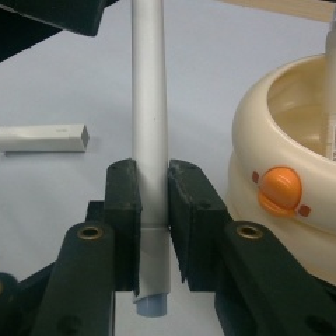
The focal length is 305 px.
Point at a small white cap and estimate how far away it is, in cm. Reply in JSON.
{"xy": [41, 139], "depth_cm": 27.7}
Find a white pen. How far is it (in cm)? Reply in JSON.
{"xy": [149, 105], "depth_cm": 9.4}
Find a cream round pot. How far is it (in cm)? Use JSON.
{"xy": [332, 203], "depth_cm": 10.8}
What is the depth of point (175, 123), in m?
0.285
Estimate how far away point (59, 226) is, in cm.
23.3
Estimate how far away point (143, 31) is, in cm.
9.8
